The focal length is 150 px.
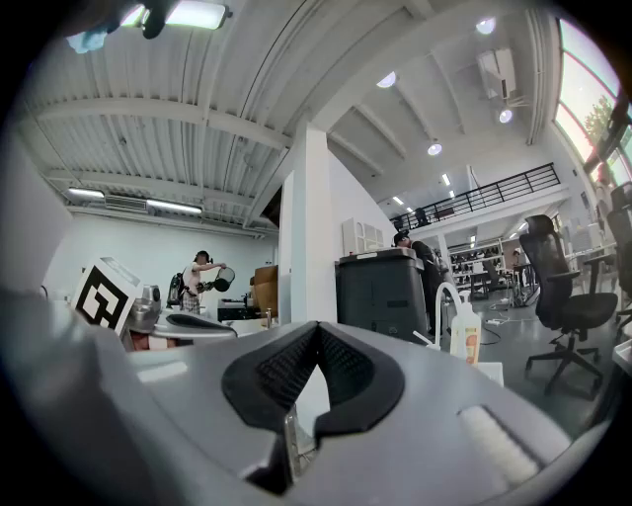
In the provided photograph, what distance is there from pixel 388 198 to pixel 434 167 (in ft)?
7.035

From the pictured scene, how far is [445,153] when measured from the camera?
378.5 cm

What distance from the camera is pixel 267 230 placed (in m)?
3.790

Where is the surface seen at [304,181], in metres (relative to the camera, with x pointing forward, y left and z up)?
(1.033, 0.107, 0.484)

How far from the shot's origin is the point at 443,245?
425.7 centimetres

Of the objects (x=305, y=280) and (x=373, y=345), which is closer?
(x=373, y=345)

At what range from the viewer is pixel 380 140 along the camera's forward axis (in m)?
4.268

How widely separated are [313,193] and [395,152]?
5648mm

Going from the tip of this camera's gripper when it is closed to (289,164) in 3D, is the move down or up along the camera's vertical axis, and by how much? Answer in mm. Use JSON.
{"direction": "up", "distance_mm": 1121}

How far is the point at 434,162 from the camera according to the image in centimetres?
417.3

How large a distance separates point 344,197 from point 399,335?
246.4 cm

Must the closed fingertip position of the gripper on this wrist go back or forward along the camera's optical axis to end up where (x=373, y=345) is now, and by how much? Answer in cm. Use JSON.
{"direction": "back", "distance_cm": 3.8}

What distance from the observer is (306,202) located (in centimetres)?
97.7

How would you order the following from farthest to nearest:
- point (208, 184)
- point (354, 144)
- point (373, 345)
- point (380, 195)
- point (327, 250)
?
1. point (380, 195)
2. point (354, 144)
3. point (208, 184)
4. point (327, 250)
5. point (373, 345)

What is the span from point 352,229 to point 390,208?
15.494ft

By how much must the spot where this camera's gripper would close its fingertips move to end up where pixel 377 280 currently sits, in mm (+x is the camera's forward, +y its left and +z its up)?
(758, -365, -147)

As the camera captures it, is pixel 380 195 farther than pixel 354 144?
Yes

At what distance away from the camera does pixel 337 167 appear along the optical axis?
2.839 metres

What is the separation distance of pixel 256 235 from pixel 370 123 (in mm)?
4814

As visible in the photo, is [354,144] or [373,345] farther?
[354,144]

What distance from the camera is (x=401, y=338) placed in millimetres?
714

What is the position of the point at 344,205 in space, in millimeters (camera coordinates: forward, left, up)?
(2656, -458, 780)

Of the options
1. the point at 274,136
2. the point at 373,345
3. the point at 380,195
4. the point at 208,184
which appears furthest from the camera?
the point at 380,195

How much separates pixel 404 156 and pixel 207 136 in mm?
6150

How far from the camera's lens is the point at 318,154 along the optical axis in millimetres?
1167

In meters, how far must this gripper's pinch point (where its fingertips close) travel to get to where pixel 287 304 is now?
1.681

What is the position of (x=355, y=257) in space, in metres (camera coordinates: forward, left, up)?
(0.924, -0.226, -0.063)
